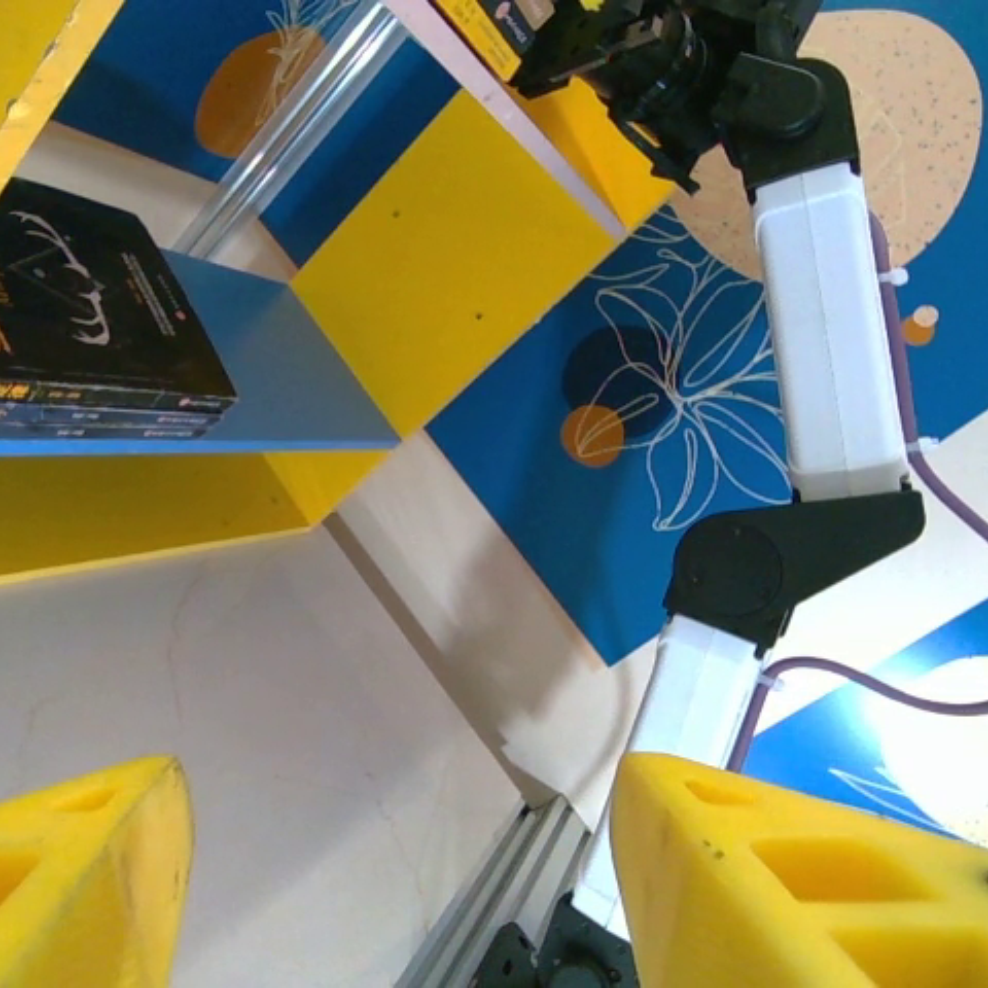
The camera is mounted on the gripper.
How much lateral travel brings the tool tip in line with the book @ x=60, y=309? Reply in plain English.
My estimate is 16.8 centimeters left.
Report the distance the book @ x=60, y=309 lies ahead of the fingertips along the gripper's heading. Reply in plain English.
Looks like 33.3 centimeters.
